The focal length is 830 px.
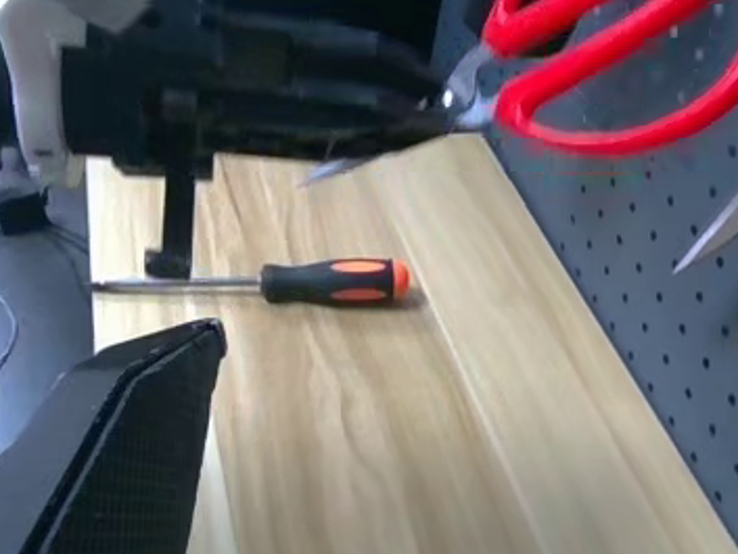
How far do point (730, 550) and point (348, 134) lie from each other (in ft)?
0.927

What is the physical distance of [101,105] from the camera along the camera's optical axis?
8.55 inches

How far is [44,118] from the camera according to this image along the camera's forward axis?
0.697ft

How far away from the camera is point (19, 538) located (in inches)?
2.51

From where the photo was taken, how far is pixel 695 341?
39.9 centimetres

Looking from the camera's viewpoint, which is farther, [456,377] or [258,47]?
[456,377]

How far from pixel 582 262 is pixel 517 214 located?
72 millimetres

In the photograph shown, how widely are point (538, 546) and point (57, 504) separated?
0.339 metres

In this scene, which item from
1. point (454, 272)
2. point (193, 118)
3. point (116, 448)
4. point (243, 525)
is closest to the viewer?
point (116, 448)

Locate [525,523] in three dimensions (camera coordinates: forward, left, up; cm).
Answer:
(38.1, -7.4, -11.5)

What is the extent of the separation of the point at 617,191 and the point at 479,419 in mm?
150

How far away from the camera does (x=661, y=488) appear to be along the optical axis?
403 millimetres

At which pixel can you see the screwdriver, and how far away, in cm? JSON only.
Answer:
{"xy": [277, 281], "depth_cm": 46.3}

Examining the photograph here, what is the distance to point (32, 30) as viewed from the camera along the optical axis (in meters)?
0.189

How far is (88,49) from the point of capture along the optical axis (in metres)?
0.204

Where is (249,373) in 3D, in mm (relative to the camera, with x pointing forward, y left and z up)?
(427, 60, -49)

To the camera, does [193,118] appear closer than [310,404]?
Yes

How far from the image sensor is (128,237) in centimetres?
48.8
